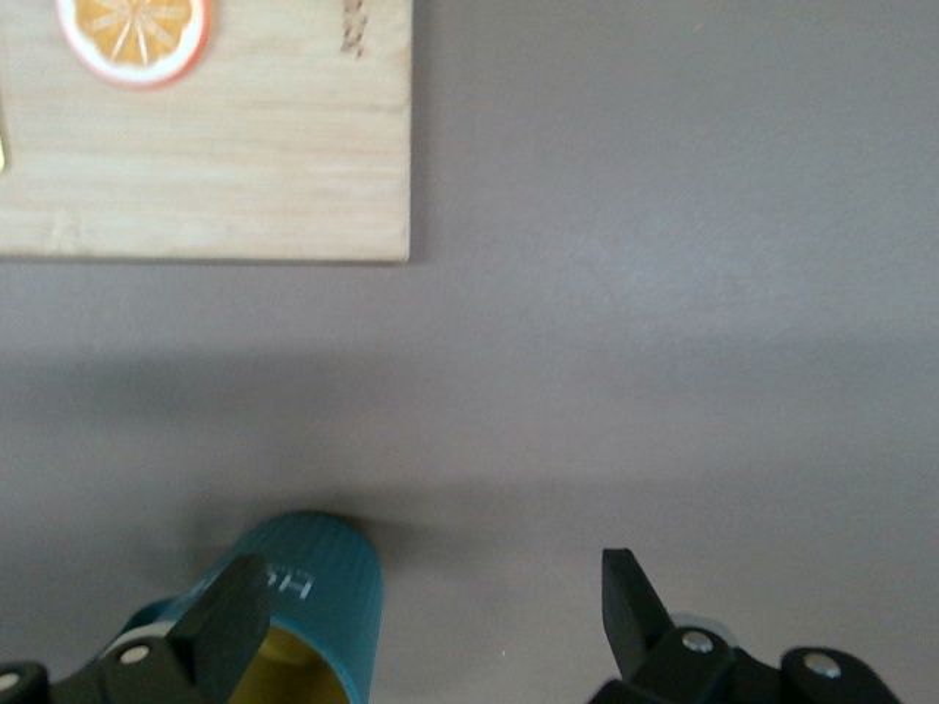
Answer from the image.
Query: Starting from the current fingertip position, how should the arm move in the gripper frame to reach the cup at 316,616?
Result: Left 4.0 centimetres, then down 2.8 centimetres, then forward 1.7 centimetres
